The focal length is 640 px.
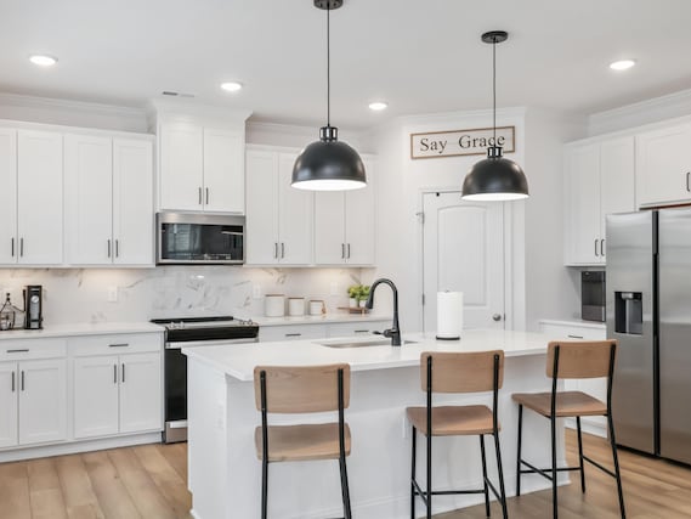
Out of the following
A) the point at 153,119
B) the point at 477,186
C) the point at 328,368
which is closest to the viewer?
the point at 328,368

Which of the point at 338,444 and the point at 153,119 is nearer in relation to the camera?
the point at 338,444

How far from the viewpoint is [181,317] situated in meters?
5.48

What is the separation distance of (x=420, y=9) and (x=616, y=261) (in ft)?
8.01

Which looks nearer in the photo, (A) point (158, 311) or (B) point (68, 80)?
(B) point (68, 80)

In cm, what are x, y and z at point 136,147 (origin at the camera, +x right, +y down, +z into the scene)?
(-166, -89, 501)

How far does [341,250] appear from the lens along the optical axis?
592 centimetres

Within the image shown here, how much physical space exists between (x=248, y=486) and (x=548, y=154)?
12.7ft

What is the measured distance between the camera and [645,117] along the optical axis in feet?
17.3

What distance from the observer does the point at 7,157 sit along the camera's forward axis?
180 inches

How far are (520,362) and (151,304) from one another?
313 cm

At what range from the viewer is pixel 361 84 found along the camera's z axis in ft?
15.3

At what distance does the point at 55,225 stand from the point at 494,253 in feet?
11.6

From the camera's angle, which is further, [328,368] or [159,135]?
[159,135]

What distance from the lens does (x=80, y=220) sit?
4.81m

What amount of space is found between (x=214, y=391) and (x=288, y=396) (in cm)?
63

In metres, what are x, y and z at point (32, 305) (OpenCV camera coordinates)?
(-2.34, 0.34, 4.70)

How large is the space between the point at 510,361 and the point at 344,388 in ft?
4.71

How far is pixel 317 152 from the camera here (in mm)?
3095

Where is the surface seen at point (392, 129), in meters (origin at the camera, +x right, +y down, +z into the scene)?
(0.43, -1.18, 5.78)

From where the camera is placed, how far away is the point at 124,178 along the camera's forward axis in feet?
16.3

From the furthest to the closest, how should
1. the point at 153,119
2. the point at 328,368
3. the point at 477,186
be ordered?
the point at 153,119 > the point at 477,186 > the point at 328,368

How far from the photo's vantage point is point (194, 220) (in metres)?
5.13
